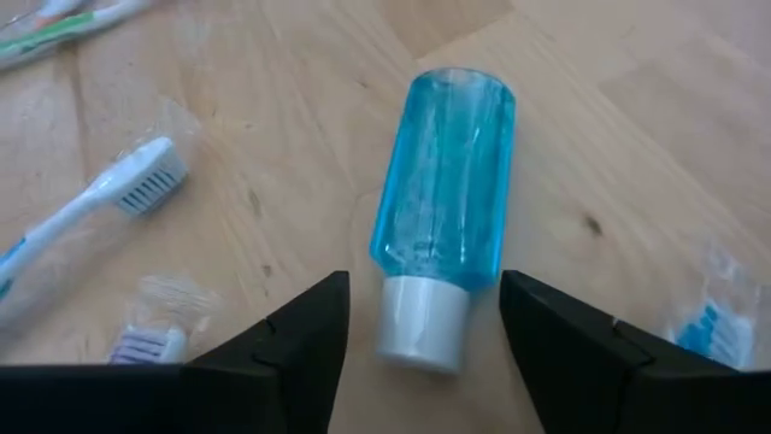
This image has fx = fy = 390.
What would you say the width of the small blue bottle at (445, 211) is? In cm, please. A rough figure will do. 4 centimetres, roughly.
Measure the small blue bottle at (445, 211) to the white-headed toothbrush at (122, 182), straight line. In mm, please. The distance is about 112 millimetres.
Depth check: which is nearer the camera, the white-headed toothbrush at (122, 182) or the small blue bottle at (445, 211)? The small blue bottle is nearer the lens.
